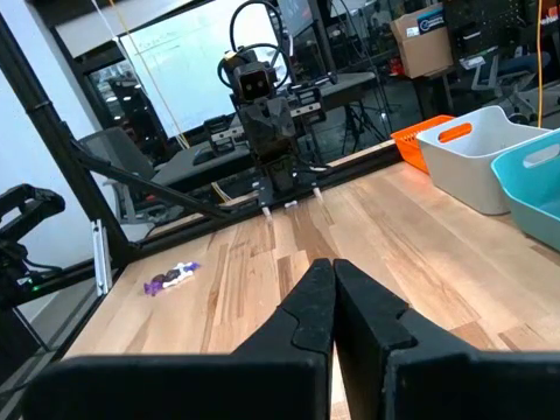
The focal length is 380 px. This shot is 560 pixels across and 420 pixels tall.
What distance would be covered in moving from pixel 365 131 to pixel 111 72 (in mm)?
2425

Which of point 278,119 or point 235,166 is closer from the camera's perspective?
point 278,119

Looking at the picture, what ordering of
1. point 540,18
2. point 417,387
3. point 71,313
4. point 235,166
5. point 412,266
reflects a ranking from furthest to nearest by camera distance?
1. point 71,313
2. point 540,18
3. point 235,166
4. point 412,266
5. point 417,387

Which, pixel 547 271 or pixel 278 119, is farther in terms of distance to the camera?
pixel 278 119

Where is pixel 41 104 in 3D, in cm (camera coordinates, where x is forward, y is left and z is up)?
(68.0, 41.9, 18.6)

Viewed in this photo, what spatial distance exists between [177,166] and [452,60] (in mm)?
1785

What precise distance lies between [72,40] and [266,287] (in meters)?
3.73

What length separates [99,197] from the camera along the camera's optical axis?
0.75m

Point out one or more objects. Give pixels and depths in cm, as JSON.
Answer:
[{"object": "board", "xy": [194, 58], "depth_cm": 314.6}]

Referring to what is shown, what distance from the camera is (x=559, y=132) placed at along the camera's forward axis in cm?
39.5

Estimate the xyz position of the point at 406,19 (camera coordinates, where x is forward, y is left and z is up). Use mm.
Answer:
(2177, -750, 1128)

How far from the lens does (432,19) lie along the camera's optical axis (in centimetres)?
213.9

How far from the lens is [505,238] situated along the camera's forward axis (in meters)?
0.40

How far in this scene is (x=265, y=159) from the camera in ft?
2.43

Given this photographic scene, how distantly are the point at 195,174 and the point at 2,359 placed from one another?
1893mm

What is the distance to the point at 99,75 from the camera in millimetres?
3496

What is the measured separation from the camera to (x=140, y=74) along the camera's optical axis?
3200mm

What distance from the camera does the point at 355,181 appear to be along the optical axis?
0.74 meters
